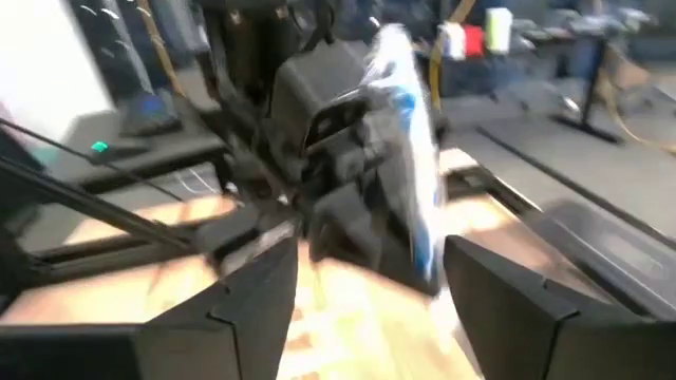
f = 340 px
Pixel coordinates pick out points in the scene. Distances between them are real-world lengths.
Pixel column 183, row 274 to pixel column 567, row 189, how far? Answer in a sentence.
The Euclidean distance from pixel column 183, row 274 to pixel column 567, row 189 measures 2.33m.

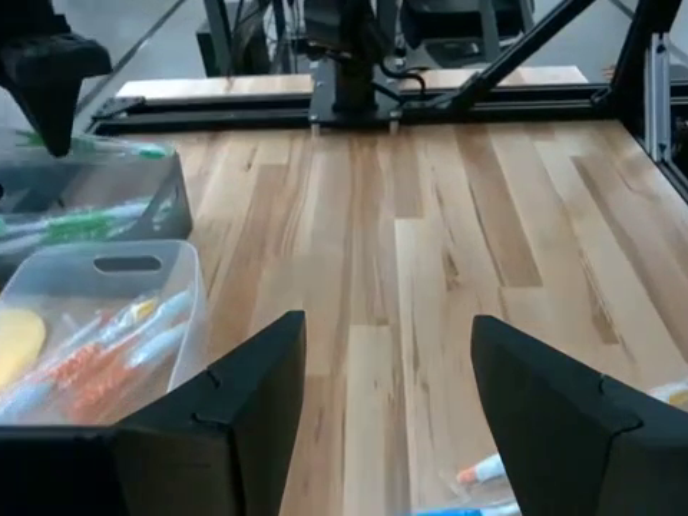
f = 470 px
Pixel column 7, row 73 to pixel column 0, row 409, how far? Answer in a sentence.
The Euclidean distance from pixel column 7, row 73 to pixel column 0, row 409 measures 0.21m.

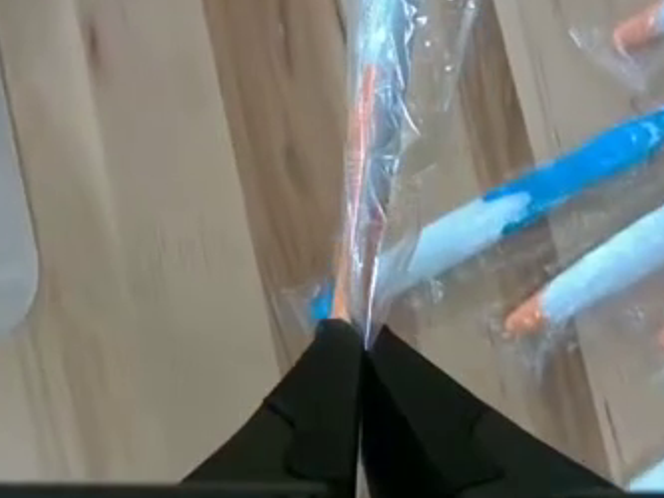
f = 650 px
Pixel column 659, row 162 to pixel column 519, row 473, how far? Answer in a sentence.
The Euclidean distance from pixel column 659, row 162 to pixel column 519, row 473 measures 0.15m.

